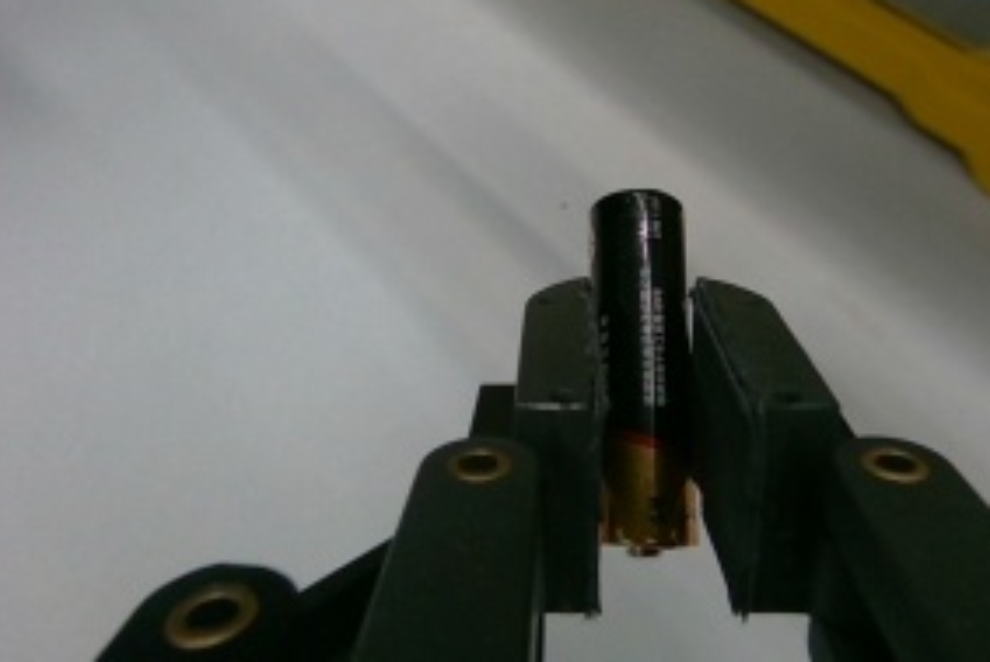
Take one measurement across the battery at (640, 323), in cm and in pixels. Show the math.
Physical size ≈ 4.2 cm
Edge pixels: (638, 190), (644, 554)
Size in the image = √((644 - 638)² + (554 - 190)²) = 364 px
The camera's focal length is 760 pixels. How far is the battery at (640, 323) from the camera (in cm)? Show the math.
Distance from the camera = focal length · physical size / size in the image = 760 · 4.2 / 364 = 8.8 cm
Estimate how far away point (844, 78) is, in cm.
23.2
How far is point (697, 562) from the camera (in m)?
0.156
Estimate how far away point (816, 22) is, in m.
0.222
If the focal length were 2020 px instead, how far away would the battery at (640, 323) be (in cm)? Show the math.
Distance from the camera = focal length · physical size / size in the image = 2020 · 4.2 / 364 = 23.3 cm
